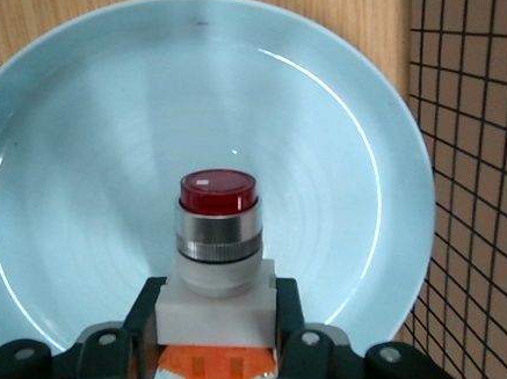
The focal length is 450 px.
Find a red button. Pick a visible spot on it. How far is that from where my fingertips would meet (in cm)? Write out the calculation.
Where the fingertips would meet: pixel (220, 319), depth ≈ 16.4 cm
Red button: pixel (210, 191), depth ≈ 13.2 cm
Forward = object depth − fingertip depth = 13.2 − 16.4 = -3.2 cm
Right of the fingertips ≈ -0.1 cm
Down from the fingertips ≈ -5.0 cm
Distance = √(forward² + right² + down²) = √((-3.2)² + (-0.1)² + (-5.0)²) = 5.9 cm
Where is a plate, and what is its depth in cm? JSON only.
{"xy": [67, 155], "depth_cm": 16.7}
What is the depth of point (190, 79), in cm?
16.4
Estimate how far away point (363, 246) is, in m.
0.193
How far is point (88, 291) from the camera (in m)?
0.184
